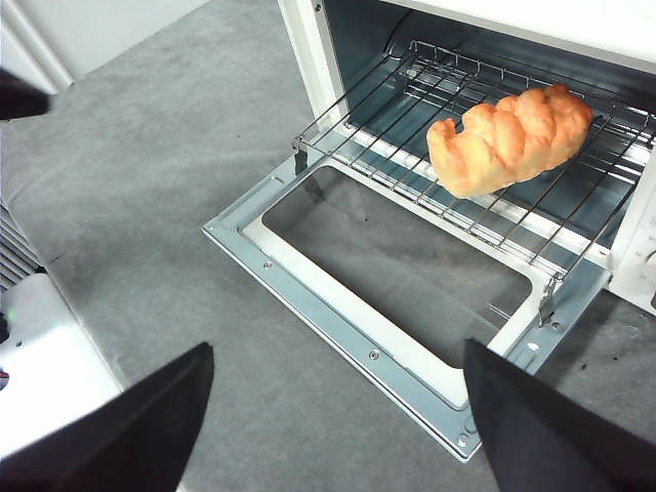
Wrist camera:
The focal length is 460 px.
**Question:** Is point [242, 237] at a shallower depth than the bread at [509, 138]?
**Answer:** no

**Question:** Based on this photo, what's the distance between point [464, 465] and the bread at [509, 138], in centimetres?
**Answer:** 21.7

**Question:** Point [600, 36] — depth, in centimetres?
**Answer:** 20.9

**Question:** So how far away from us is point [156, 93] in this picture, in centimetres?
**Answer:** 65.1

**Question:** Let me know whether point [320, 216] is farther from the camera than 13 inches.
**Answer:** yes

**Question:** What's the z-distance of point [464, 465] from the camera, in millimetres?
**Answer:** 305

